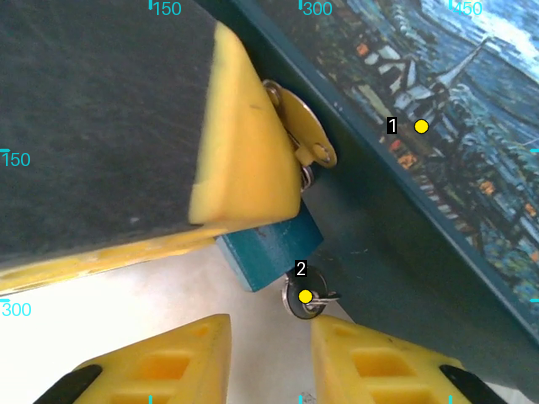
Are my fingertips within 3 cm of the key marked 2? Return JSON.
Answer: {"estimate": true}
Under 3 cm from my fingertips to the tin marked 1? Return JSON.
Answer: {"estimate": false}
